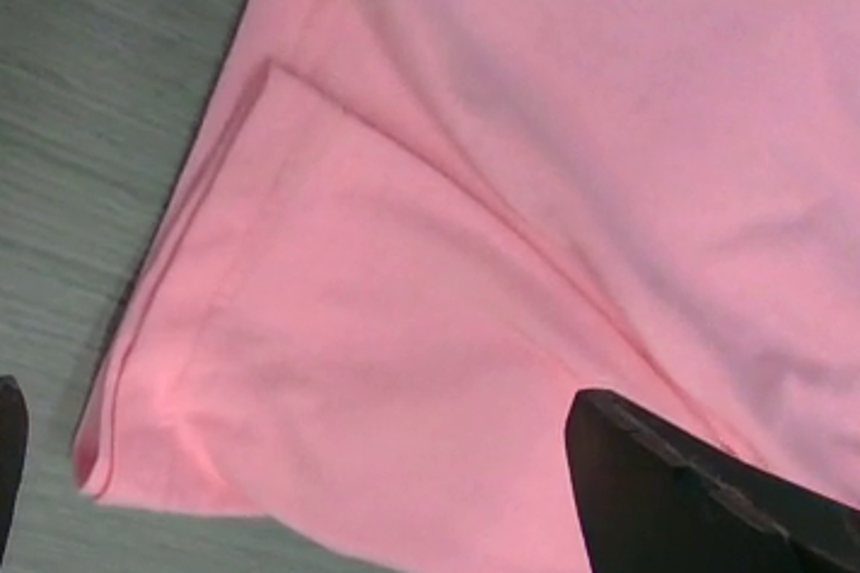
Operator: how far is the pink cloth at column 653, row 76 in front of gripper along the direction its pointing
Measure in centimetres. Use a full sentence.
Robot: The forward offset of the pink cloth at column 653, row 76 from the gripper's fingertips along the gripper's axis is 15.1 centimeters.
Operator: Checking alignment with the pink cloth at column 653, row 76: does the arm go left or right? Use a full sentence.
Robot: For alignment with the pink cloth at column 653, row 76, the direction of travel is right.
